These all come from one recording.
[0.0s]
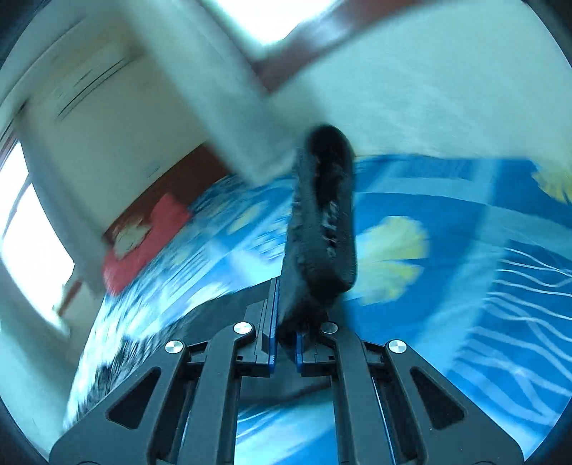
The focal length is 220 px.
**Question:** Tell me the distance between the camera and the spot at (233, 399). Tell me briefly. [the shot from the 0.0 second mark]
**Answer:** About 0.046 m.

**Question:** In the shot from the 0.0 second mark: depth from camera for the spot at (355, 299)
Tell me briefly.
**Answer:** Somewhere near 0.210 m.

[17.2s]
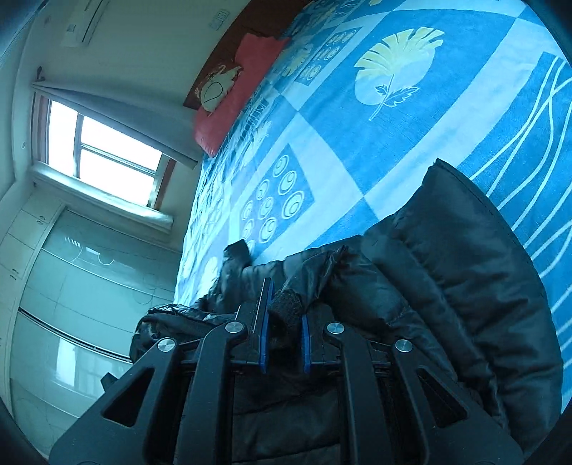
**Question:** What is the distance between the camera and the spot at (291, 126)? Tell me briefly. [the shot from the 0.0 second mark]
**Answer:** Estimated at 0.485 m.

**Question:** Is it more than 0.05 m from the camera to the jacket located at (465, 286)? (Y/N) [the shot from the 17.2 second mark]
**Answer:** Y.

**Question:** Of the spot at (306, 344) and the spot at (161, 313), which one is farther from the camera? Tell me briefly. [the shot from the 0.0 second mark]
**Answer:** The spot at (161, 313) is more distant.

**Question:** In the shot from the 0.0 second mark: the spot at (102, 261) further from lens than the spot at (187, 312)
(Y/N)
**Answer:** Y.

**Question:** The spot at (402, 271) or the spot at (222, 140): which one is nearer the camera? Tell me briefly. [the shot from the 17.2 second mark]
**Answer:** Looks like the spot at (402, 271).

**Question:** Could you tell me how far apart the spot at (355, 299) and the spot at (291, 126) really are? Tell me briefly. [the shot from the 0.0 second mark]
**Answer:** Close to 0.428 m.

